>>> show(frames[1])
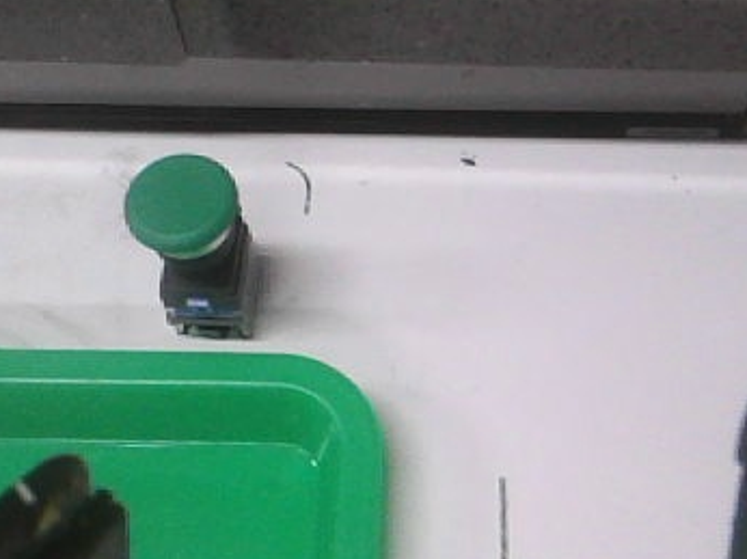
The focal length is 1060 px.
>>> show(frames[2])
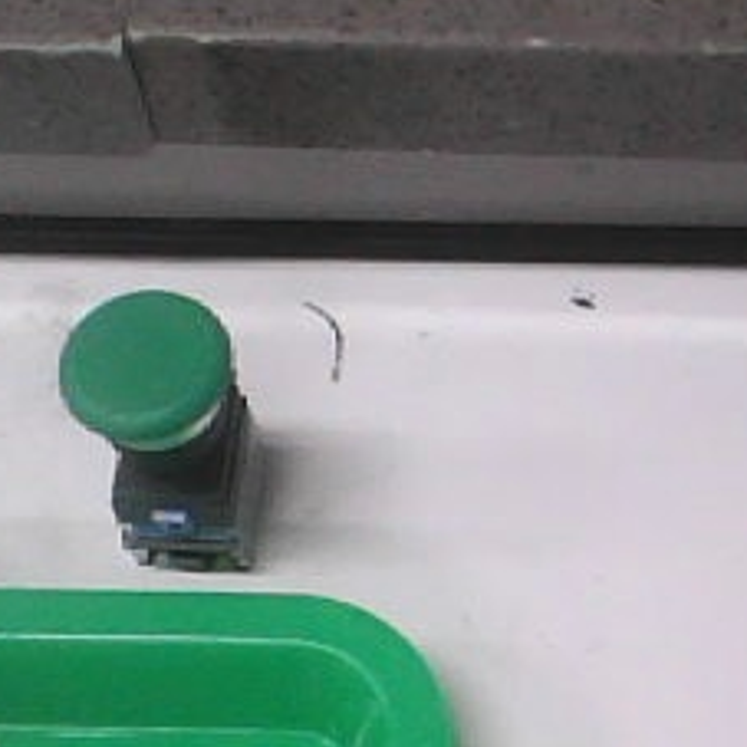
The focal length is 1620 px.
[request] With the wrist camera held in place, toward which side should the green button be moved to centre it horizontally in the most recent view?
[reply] right
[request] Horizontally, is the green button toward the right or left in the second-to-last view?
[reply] left
